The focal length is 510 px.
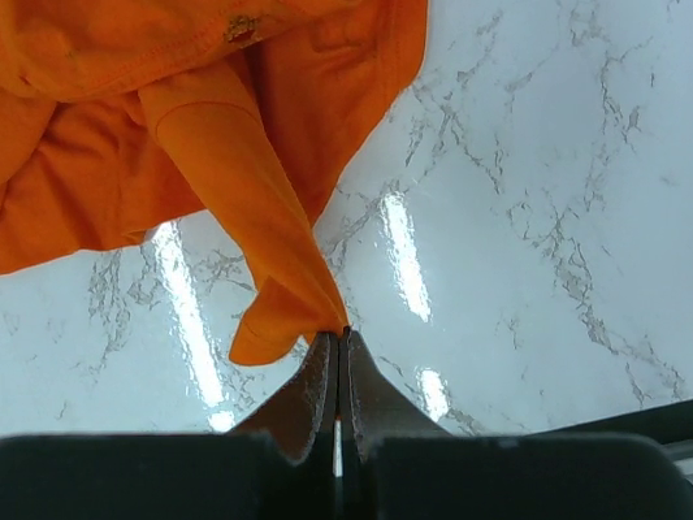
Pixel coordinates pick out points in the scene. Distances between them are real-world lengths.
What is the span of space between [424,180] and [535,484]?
0.256 metres

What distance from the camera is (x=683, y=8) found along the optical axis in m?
0.267

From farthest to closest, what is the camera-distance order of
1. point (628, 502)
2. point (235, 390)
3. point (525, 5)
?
point (235, 390), point (525, 5), point (628, 502)

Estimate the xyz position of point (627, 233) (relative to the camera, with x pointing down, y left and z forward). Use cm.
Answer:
(-1.5, -15.9, 28.6)

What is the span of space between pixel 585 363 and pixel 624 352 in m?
0.024

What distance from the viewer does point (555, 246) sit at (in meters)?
0.286

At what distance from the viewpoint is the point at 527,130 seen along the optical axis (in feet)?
0.904

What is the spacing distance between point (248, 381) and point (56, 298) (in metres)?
0.119

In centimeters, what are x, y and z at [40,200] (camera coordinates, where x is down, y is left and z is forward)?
(-3.2, 16.4, 27.1)

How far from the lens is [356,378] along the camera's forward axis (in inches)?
4.08

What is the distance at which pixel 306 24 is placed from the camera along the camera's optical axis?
25.0 centimetres

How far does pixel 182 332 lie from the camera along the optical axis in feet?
0.954

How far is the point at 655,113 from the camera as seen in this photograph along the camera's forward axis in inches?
10.84

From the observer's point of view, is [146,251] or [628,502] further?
[146,251]

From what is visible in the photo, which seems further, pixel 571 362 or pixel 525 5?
pixel 571 362

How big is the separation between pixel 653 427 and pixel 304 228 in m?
0.256

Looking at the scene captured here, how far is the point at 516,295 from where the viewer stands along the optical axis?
29.0 centimetres

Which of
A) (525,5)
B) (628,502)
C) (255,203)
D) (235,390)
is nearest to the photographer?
(628,502)

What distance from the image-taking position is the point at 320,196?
0.272 metres

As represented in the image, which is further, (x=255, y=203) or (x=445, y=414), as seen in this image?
(x=445, y=414)

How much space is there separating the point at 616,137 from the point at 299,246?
19.2 centimetres

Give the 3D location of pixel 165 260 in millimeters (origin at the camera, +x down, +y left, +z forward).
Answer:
(0, 101, 284)
